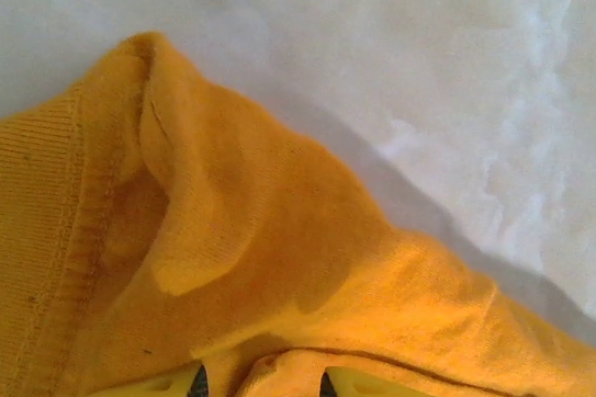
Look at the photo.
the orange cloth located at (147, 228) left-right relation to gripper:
left
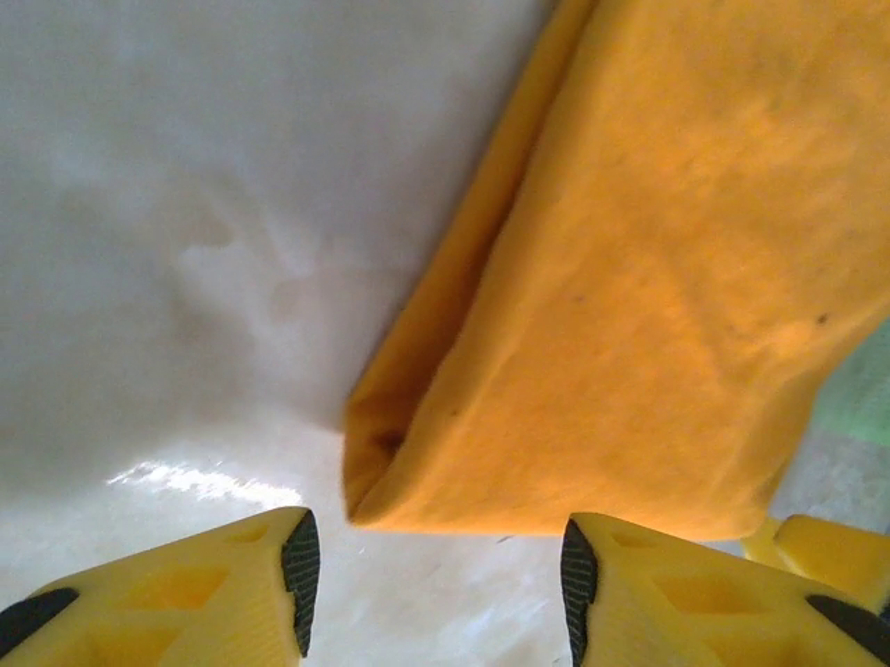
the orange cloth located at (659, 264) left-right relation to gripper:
right
